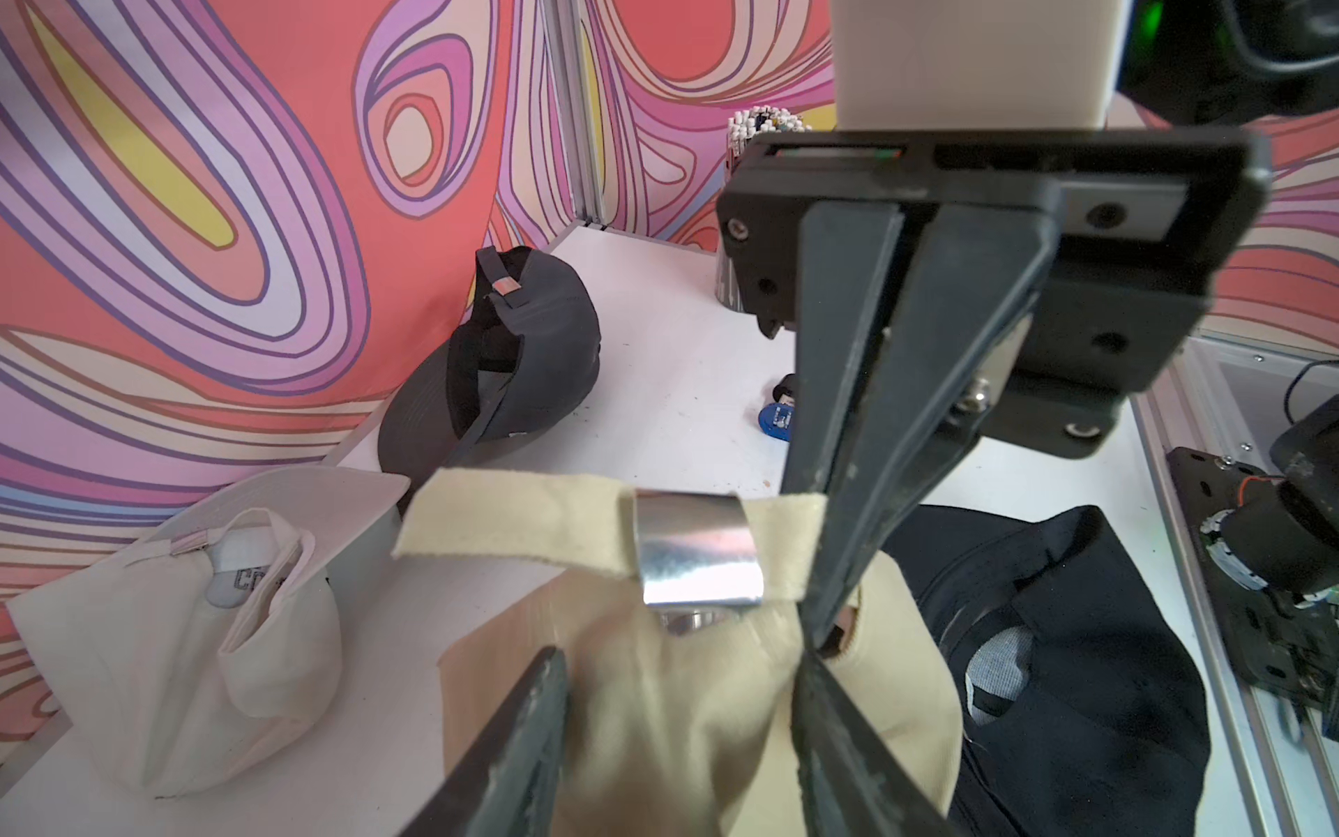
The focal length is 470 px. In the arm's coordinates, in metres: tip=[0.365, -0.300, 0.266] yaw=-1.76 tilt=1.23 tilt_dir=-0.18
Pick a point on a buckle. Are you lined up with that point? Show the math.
Buckle: pixel (696, 554)
Spot straight below the gripper: (673, 675)
Offset right in the image: about 0.003 m
Offset up in the image: about 0.009 m
Image right, in the arm's axes = (cos(yaw), sin(yaw)) = (cos(-1.76), sin(-1.76)) = (-0.188, -0.982)
Image up, in the arm's axes = (-sin(yaw), cos(yaw)) = (0.982, -0.188)
Move = offset right * image right + offset up * image up = 0.003 * (-0.188, -0.982) + 0.009 * (0.982, -0.188) = (0.008, -0.005) m
Goal = tip + move = (0.365, -0.300) + (0.008, -0.005) = (0.373, -0.305) m
Length of the move = sqrt(0.008^2 + (-0.005)^2) = 0.009 m
Lined up (within 0.02 m)? 0.009 < 0.02, so yes
